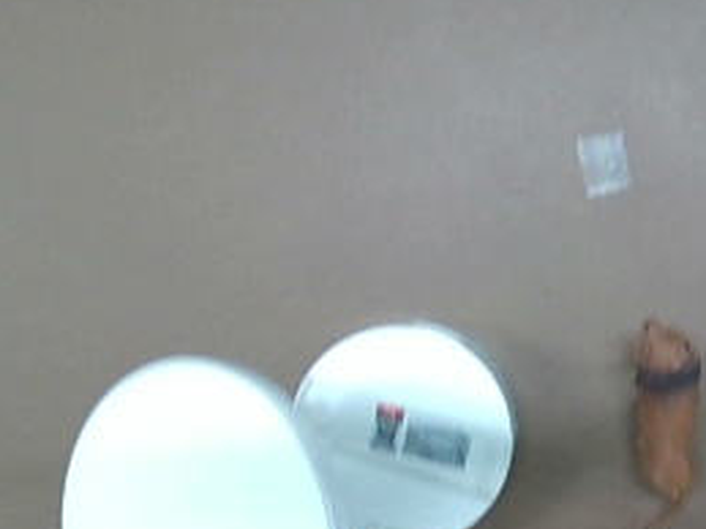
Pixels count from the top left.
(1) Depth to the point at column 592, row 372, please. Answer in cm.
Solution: 56.0 cm
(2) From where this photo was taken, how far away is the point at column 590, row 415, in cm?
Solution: 56.1 cm
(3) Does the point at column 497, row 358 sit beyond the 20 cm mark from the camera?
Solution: yes
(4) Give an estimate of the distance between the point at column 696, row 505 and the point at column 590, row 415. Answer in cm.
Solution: 7.7 cm
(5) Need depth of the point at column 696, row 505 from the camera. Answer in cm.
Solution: 54.9 cm
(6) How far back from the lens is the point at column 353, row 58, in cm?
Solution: 58.3 cm
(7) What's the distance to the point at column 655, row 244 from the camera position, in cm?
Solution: 55.2 cm
